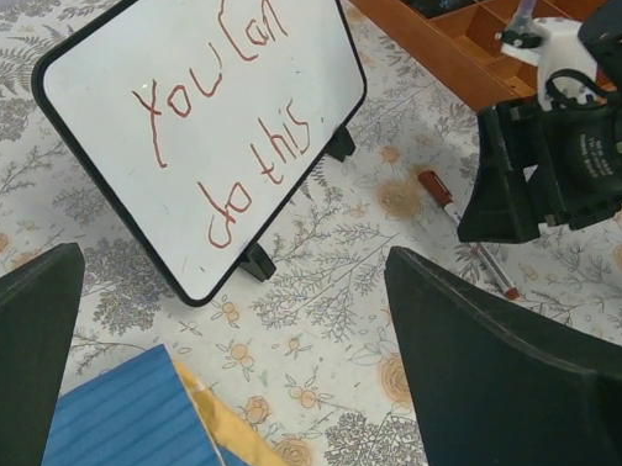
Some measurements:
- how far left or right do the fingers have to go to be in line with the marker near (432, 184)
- right: 18.1 centimetres
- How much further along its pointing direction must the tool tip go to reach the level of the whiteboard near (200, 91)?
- 21.7 centimetres
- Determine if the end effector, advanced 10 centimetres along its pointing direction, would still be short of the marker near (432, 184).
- yes
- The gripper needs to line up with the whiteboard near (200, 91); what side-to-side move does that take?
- left: 3.0 centimetres
